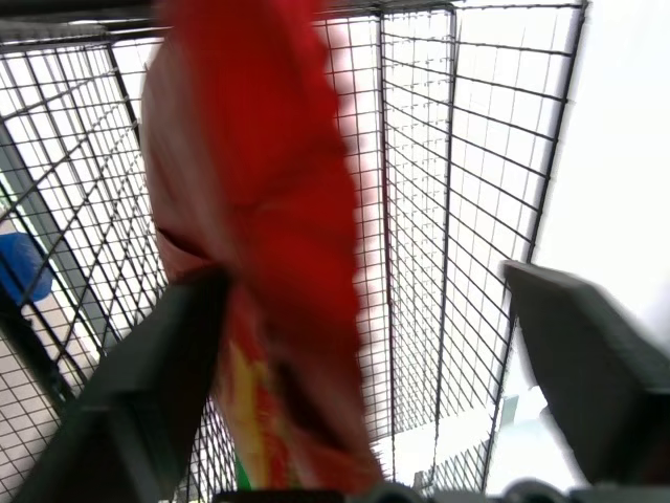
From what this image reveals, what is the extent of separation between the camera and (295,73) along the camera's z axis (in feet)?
0.256

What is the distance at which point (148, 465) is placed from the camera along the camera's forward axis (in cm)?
6.6

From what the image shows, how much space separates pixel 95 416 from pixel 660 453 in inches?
3.29

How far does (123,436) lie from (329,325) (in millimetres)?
44

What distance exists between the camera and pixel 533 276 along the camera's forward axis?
3.79 inches

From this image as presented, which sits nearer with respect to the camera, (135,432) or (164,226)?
(135,432)

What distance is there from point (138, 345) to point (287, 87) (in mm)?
54

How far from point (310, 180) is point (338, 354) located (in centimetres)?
3.9

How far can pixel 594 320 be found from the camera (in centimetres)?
7.4

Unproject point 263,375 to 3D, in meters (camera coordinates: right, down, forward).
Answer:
(-0.017, 0.029, 0.098)

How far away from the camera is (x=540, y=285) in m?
0.092

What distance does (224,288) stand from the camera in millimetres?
96

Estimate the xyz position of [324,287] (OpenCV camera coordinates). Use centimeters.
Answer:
(-0.2, 0.7, 8.8)

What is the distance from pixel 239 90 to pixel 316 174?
22 mm

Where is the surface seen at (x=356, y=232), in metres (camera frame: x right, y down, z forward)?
(0.005, -0.004, 0.088)

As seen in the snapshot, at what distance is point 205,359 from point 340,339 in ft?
0.096

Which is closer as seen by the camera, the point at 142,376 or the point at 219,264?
the point at 142,376

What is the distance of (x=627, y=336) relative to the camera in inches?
2.75

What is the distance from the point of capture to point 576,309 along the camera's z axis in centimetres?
7.9

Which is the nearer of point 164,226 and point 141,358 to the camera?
point 141,358

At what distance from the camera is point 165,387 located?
6.8 centimetres
